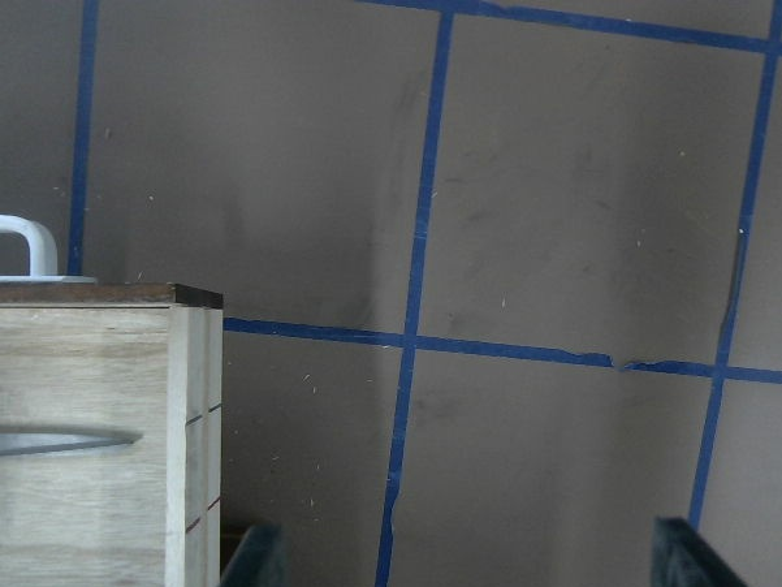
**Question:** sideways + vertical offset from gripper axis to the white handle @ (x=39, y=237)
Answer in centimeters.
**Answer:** Left 20.0 cm, up 8.1 cm.

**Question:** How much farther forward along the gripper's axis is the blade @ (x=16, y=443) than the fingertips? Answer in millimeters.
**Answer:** 162 mm.

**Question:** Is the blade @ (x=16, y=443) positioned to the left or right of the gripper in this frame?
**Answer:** Left.

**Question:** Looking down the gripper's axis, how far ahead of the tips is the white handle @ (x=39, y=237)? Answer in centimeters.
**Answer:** 14.4 cm.

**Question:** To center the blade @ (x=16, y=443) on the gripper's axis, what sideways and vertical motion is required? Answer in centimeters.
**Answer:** Left 23.2 cm, down 2.9 cm.

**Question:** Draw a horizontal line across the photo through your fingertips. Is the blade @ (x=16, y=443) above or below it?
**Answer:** Above.

